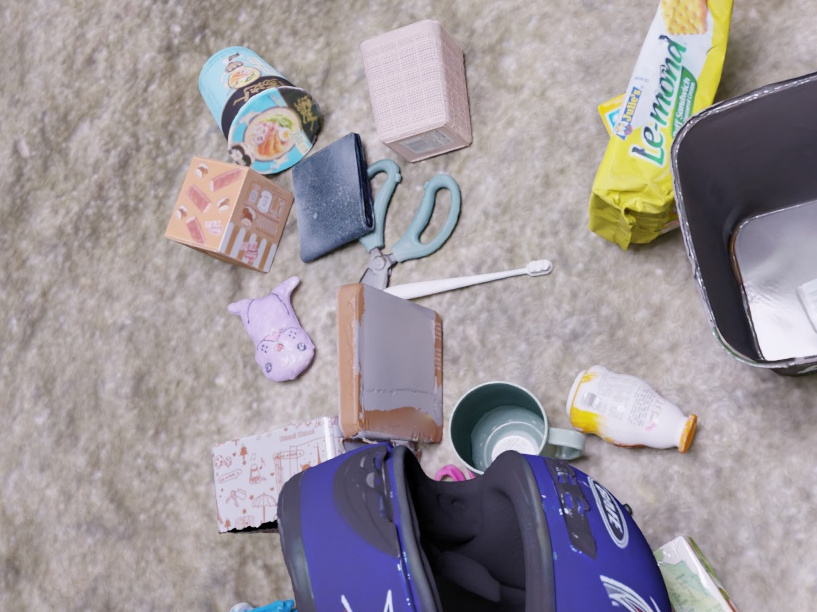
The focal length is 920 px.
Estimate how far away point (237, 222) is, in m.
0.953
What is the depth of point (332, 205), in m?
0.975
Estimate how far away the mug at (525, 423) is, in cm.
80.6
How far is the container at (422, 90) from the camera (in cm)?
94.5
